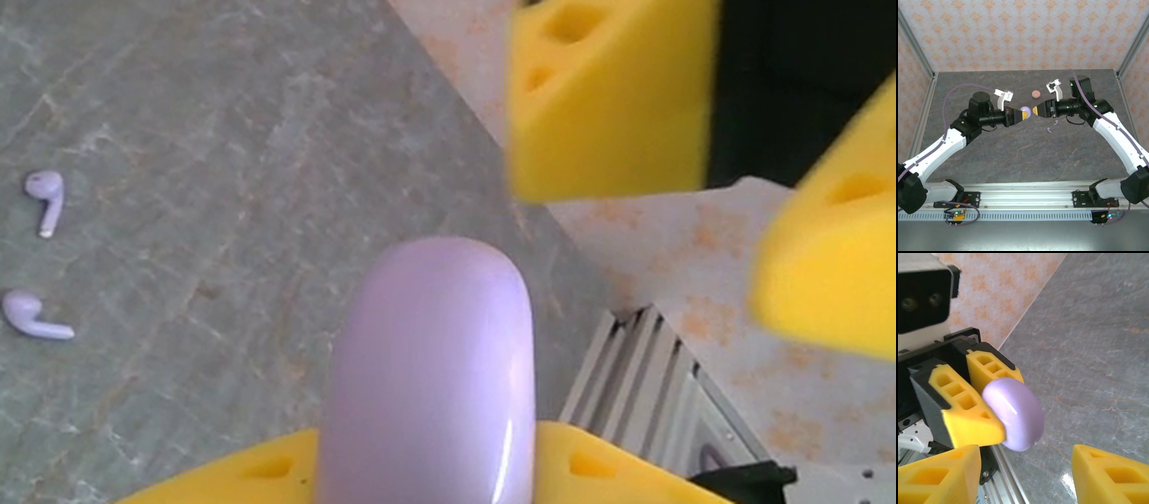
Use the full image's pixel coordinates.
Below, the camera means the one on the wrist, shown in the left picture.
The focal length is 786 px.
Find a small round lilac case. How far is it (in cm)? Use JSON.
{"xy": [429, 397], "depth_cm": 6.7}
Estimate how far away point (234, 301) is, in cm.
42.4
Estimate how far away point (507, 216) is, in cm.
66.3
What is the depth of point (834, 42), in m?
0.157
